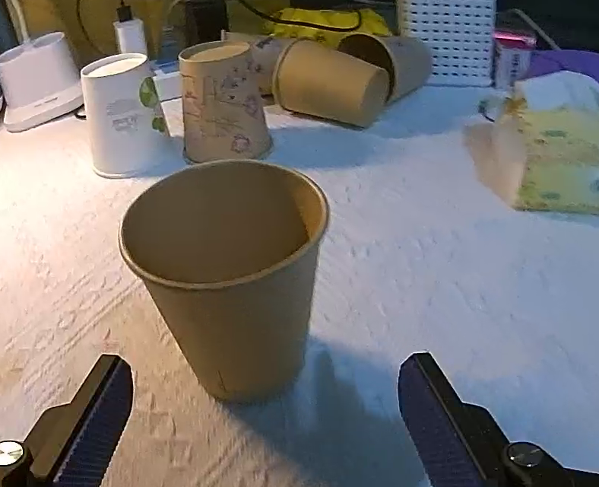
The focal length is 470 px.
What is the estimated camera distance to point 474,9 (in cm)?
39.8

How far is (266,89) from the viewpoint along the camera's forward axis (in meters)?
0.41

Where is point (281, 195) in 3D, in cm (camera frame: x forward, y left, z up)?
(18.1, 0.7, 1.8)

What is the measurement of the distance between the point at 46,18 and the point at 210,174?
42.4cm

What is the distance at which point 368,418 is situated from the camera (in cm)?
18.4

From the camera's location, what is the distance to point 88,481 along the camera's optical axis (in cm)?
7.7

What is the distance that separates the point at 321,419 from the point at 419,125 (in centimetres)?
27.9

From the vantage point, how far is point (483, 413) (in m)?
0.09

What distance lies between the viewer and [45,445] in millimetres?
72

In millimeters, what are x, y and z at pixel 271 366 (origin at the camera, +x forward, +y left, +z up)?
(176, 10, -47)

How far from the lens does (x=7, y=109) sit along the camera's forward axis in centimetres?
45.0

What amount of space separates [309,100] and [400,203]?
133 millimetres

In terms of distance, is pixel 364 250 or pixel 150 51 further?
pixel 150 51

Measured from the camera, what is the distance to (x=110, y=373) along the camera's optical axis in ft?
0.34

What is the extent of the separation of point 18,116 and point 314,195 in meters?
0.42

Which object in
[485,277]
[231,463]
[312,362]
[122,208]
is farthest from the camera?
[122,208]

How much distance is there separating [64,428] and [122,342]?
0.15 m

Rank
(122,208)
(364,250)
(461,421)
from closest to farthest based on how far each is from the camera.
1. (461,421)
2. (364,250)
3. (122,208)

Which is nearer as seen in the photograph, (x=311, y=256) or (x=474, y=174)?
(x=311, y=256)

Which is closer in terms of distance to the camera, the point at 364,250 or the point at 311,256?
the point at 311,256

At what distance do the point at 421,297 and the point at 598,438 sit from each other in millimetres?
116

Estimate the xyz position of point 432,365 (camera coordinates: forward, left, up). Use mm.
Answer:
(109, -33, -30)

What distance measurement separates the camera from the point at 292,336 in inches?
6.69
